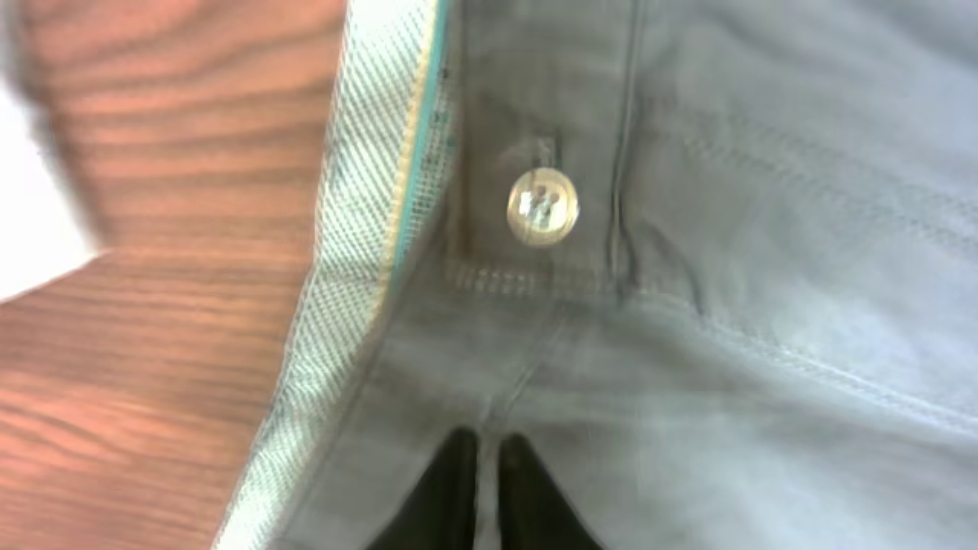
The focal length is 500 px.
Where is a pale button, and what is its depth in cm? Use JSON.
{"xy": [544, 207], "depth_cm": 12.1}
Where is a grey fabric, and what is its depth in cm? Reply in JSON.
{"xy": [734, 306], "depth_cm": 12.3}
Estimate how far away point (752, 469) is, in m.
0.134
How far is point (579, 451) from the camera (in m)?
0.137
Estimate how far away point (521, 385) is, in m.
0.132
